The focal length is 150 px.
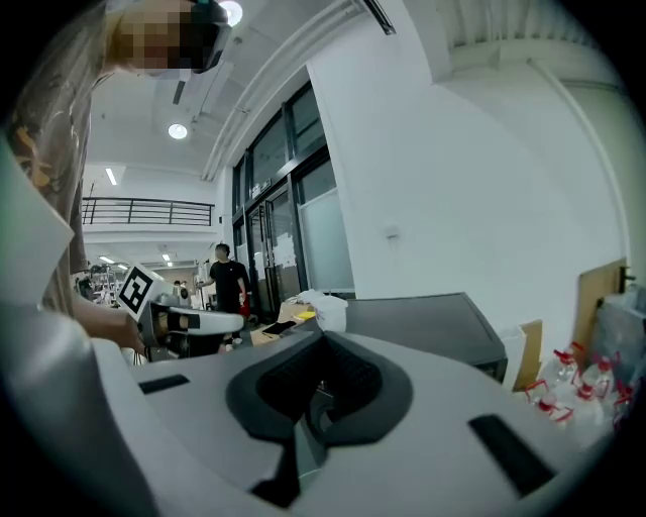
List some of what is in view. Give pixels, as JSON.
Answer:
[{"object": "person", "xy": [229, 283]}]

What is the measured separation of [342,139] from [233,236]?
139.92 inches

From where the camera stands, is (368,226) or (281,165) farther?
(281,165)

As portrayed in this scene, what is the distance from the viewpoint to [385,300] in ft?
2.386

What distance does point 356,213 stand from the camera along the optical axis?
3.945ft

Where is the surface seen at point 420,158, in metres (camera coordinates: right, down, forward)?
(0.669, -0.675, 0.839)

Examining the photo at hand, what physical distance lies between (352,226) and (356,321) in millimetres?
859

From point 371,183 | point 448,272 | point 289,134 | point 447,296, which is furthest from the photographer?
point 289,134

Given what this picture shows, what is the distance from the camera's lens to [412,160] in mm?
876

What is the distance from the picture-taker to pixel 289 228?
223.1cm

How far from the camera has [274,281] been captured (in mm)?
2525

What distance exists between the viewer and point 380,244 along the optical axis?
110.2cm

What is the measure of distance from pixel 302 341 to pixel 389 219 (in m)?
1.116

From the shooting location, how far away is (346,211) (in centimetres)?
124.9

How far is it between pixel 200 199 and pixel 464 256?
5.780 m

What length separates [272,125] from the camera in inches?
104.91

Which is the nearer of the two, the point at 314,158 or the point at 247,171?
the point at 314,158

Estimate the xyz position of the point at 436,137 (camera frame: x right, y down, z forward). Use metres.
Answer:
(0.776, -0.811, 0.741)
